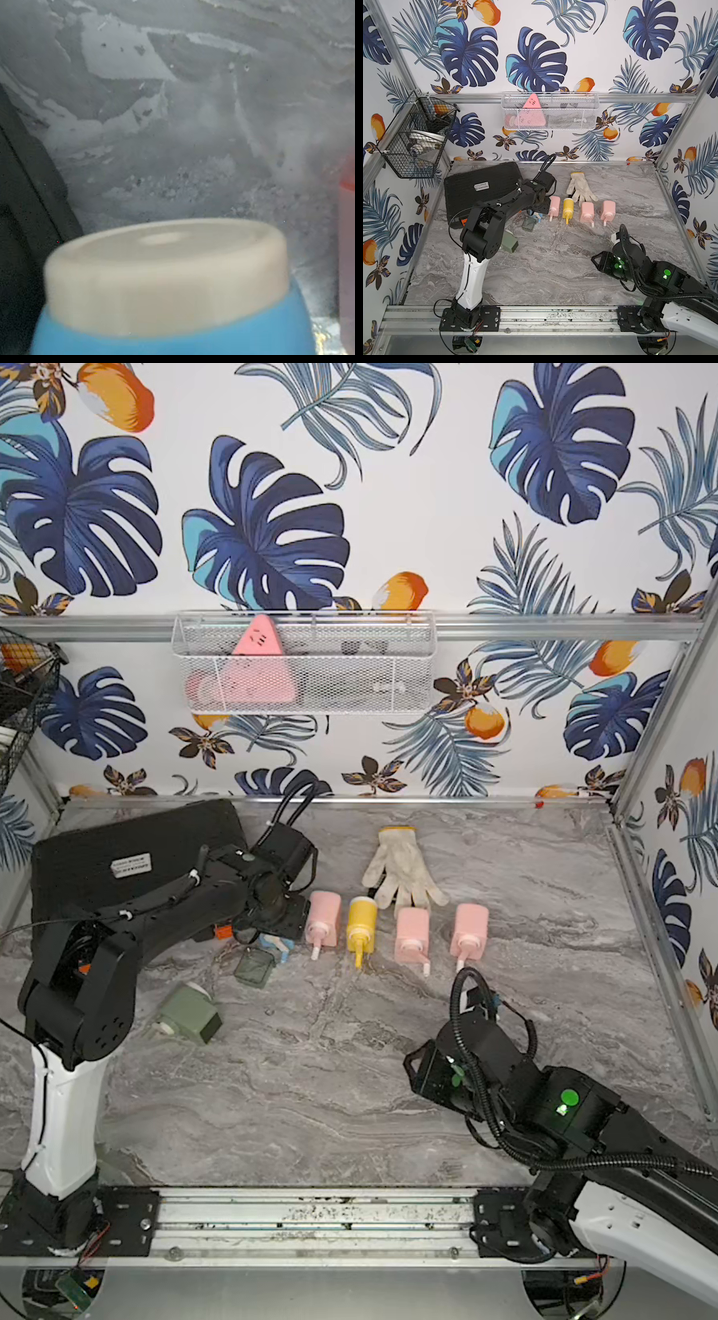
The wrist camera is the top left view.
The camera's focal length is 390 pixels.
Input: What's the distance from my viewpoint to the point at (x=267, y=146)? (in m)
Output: 0.133 meters
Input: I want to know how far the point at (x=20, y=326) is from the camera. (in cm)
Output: 8.1 centimeters
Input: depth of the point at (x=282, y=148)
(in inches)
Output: 5.2 inches
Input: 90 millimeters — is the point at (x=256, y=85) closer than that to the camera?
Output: no
